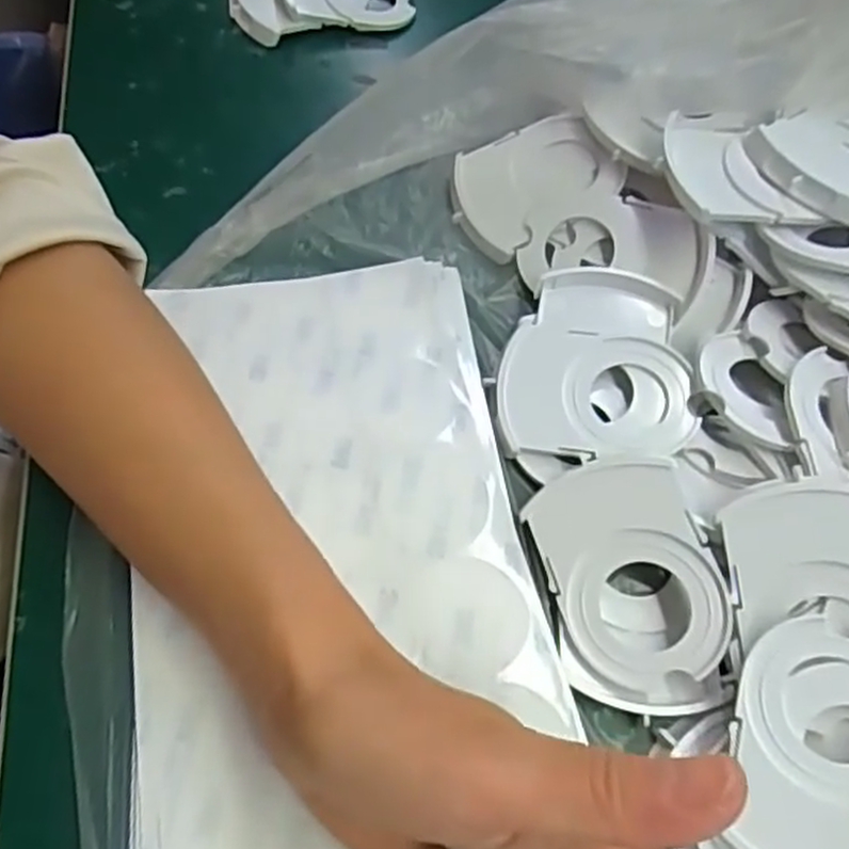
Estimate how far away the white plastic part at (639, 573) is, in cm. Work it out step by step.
Endpoints: (596, 462), (671, 717)
Physical size ≈ 9.4 cm
Size in the image = √((671 − 596)² + (717 − 462)²) = 266 px
Focal length ≈ 790 px
Distance from the camera = focal length × physical size / size in the image = 790 × 9.4 / 266 = 27.9 cm
